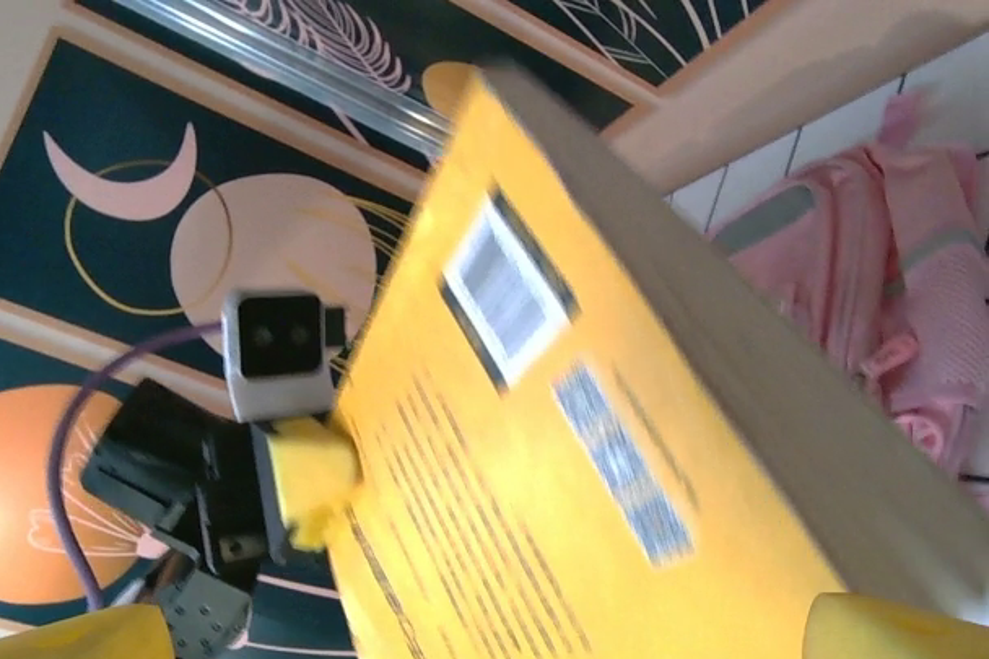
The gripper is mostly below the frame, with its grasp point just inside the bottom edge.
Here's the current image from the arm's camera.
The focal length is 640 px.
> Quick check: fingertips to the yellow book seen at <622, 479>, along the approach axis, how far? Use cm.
5 centimetres
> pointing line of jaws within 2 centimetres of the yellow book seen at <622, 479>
No
